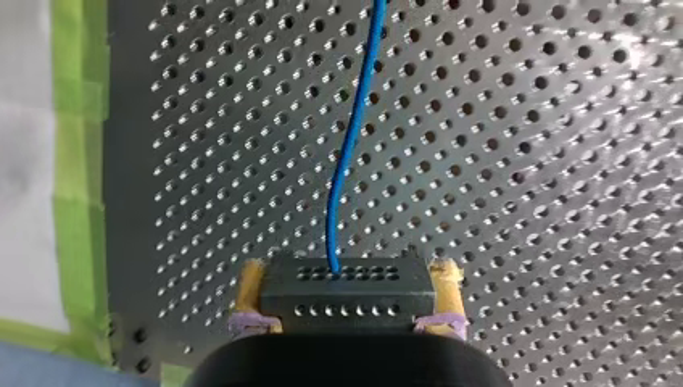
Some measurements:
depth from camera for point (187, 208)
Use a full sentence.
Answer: The estimated depth of point (187, 208) from the camera is 36.4 cm.
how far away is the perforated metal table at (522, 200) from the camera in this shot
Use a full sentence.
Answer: The scene depth at the perforated metal table at (522, 200) is 32.2 cm.
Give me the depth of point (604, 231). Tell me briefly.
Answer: The range from the camera to point (604, 231) is 32.1 cm.
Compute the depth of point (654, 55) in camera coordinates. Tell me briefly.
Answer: Point (654, 55) is at a depth of 28.1 cm.
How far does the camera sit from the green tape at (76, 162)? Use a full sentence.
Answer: The green tape at (76, 162) is at a depth of 36.7 cm.
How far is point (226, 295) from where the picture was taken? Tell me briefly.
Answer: In camera coordinates, point (226, 295) has a depth of 38.4 cm.
